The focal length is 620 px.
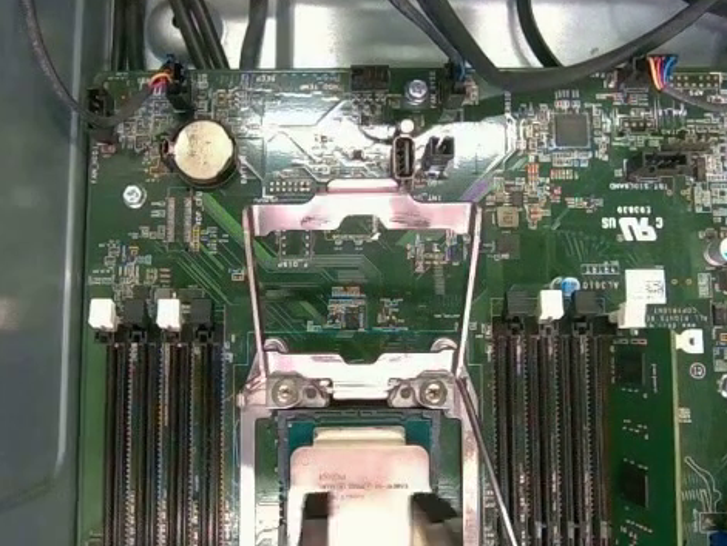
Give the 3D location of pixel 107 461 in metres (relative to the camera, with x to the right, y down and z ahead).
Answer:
(-0.081, 0.060, 0.188)

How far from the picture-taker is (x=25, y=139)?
0.167 metres

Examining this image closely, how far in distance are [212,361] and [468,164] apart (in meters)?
0.106

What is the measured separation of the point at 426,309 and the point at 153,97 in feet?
0.382

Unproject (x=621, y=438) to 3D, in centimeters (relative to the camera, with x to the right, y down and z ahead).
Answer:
(7.7, 5.0, 18.6)

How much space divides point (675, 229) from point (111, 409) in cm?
19.3

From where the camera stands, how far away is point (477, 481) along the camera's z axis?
194 mm

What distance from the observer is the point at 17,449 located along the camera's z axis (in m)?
0.161

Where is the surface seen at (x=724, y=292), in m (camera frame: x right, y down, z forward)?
(0.118, 0.006, 0.205)

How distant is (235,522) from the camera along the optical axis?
19.0 centimetres

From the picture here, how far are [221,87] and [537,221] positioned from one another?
0.379 feet

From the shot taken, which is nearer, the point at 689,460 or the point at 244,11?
the point at 689,460

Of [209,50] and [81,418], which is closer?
[81,418]

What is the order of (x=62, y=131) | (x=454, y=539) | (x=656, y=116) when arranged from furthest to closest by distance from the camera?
(x=656, y=116) > (x=62, y=131) > (x=454, y=539)

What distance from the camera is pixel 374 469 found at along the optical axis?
18.5cm

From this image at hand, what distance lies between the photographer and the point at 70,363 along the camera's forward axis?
0.190 meters

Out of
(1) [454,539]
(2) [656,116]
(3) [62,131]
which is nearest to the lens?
(1) [454,539]

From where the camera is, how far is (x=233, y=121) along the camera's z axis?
8.11 inches

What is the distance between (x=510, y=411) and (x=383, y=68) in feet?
0.391

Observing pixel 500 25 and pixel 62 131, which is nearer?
pixel 62 131

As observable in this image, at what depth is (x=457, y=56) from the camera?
18.2cm

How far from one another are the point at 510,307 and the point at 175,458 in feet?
0.375

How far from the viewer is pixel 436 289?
20.2 centimetres
